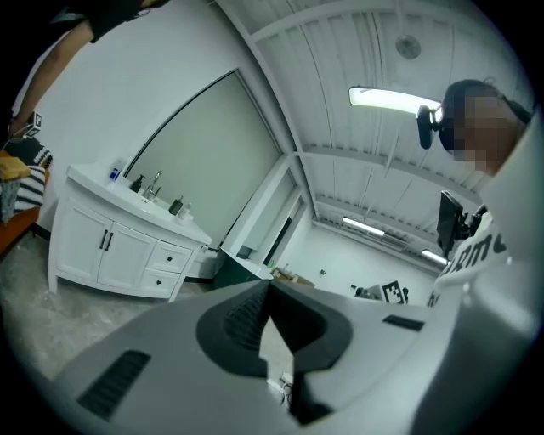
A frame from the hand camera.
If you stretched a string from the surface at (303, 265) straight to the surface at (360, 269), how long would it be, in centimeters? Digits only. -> 191.1
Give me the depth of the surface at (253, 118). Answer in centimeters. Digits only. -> 158.2
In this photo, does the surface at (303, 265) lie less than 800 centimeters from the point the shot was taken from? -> yes
